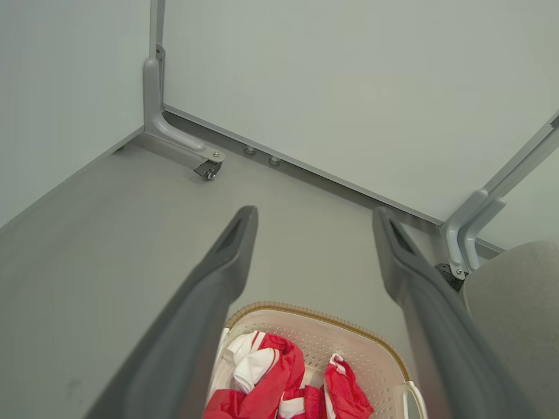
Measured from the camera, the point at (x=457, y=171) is 74 centimetres away.
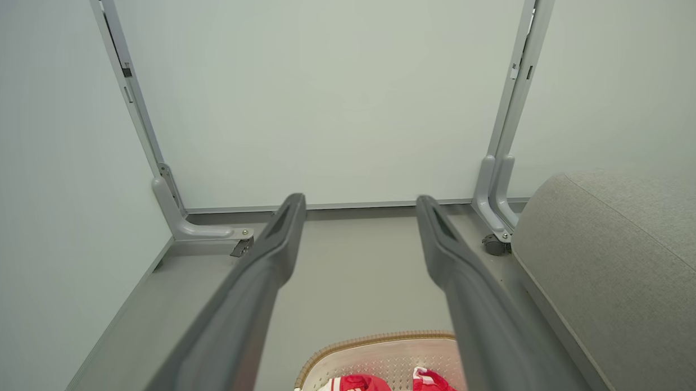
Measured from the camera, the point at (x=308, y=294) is 69 centimetres away.
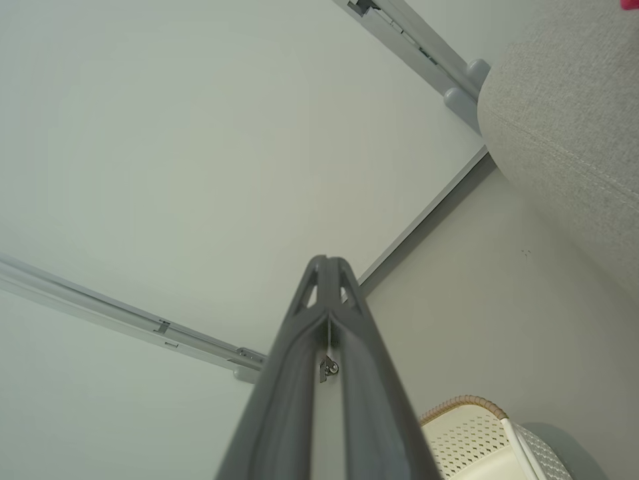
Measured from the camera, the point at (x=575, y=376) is 45 centimetres away.
